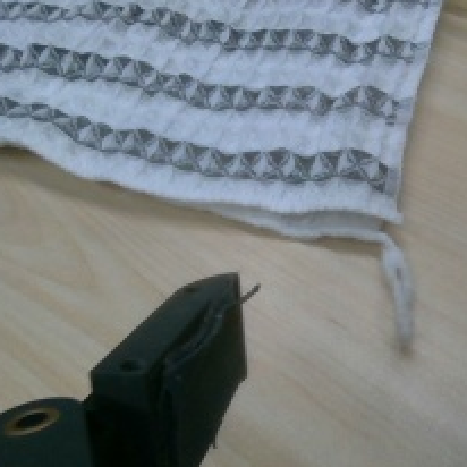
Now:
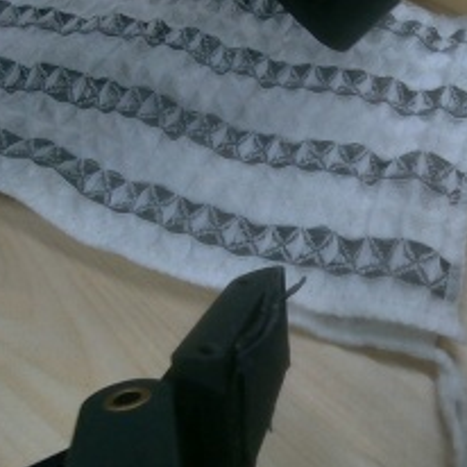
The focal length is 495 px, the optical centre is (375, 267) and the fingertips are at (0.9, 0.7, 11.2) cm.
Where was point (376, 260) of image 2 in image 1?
[326, 169]
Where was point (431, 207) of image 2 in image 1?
[371, 127]
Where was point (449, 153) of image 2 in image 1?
[386, 87]
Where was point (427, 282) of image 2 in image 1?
[367, 178]
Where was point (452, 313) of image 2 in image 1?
[390, 204]
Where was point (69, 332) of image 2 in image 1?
[73, 249]
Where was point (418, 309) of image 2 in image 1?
[360, 198]
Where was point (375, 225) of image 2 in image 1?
[324, 144]
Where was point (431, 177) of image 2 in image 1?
[371, 106]
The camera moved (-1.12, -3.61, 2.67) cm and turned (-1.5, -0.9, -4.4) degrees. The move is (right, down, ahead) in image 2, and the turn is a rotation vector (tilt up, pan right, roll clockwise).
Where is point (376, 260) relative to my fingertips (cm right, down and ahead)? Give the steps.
Same point in image 1: (326, 169)
Lens distortion: small
Corrected for the turn = (326, 169) rotated by (1.5, 0.9, 4.4) degrees = (342, 152)
Parallax in y = 152 - 260 = -108 px
Pixels from centre = 152 - 267 = -115 px
Depth = (focal length * move down - pixels from centre * move ahead) / parallax = (495 * (-3.61) - (-115) * 2.67) / (-108) = (-1786.95 - (-307.05)) / (-108) = -1479.9 / (-108) = 13.7 cm
Right of the camera = (x - centre x) * depth / focal length = (376 - 375) * 13.7 / 495 = 0.0 cm
Down from the camera = (y - centre y) * depth / focal length = (260 - 267) * 13.7 / 495 = -0.2 cm
Offset = (right, down, depth) - fingertips = (0.0, -0.2, 13.7) - (0.9, 0.7, 11.2) = (-0.9, -0.9, 2.5) cm
Between the fingers? no
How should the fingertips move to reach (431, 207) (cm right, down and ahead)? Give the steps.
Same point in image 1: (371, 127)
Lens distortion: small
Corrected for the turn = (371, 127) rotated by (1.5, 0.9, 4.4) degrees = (390, 113)
Parallax in y = 113 - 207 = -94 px
Pixels from centre = 113 - 267 = -154 px
Depth = (focal length * move down - pixels from centre * move ahead) / parallax = (495 * (-3.61) - (-154) * 2.67) / (-94) = (-1786.95 - (-411.18)) / (-94) = -1375.77 / (-94) = 14.6 cm
Right of the camera = (x - centre x) * depth / focal length = (431 - 375) * 14.6 / 495 = 1.7 cm
Down from the camera = (y - centre y) * depth / focal length = (207 - 267) * 14.6 / 495 = -1.8 cm
Offset = (right, down, depth) - fingertips = (1.7, -1.8, 14.6) - (0.9, 0.7, 11.2) = (0.8, -2.5, 3.4) cm
Between the fingers? no
